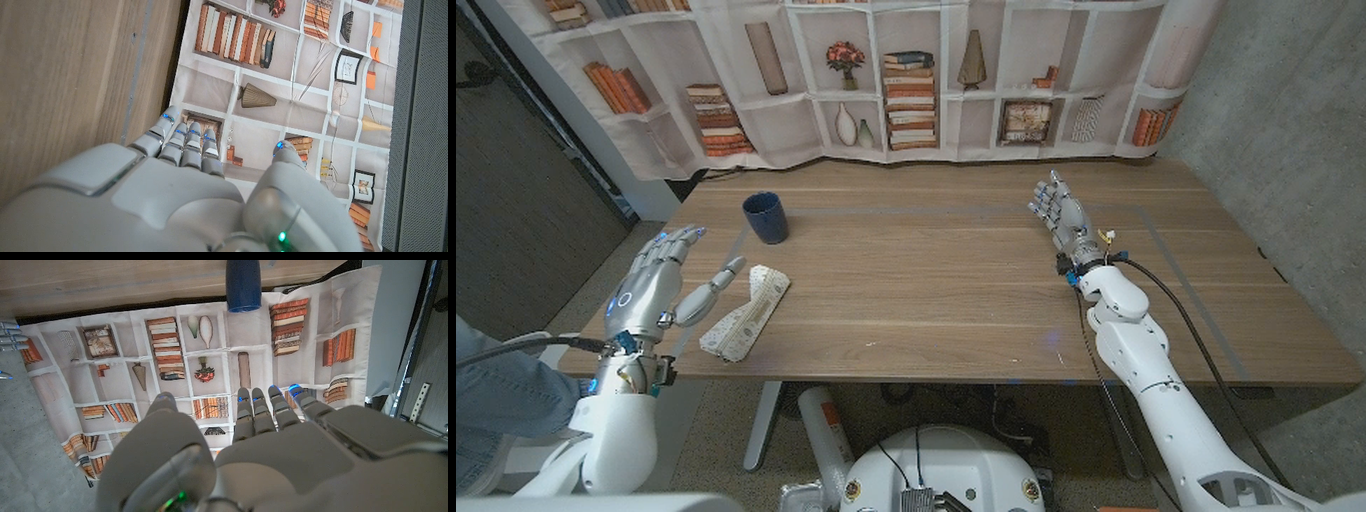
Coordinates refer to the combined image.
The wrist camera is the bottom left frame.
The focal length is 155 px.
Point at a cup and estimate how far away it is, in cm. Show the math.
Location: (244, 286)
Edges: (226, 286), (261, 286)
Size in pixels = 261 − 226 = 35 px
Physical size ≈ 7.8 cm
Distance = focal length × physical size ÷ size in pixels = 155 × 7.8 ÷ 35 = 34.5 cm
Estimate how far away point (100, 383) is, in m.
0.794
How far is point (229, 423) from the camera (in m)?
0.829
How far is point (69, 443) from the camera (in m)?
0.884
